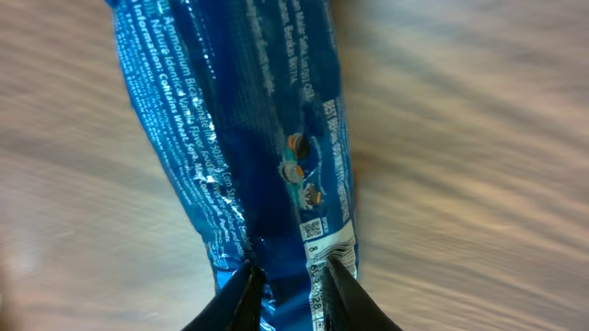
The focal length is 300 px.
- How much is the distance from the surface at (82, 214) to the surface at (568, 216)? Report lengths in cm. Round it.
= 18
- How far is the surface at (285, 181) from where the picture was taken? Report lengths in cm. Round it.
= 8
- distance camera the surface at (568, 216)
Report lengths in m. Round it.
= 0.11
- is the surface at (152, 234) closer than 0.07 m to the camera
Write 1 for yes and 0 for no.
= 0
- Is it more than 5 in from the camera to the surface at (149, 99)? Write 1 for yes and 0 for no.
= 0
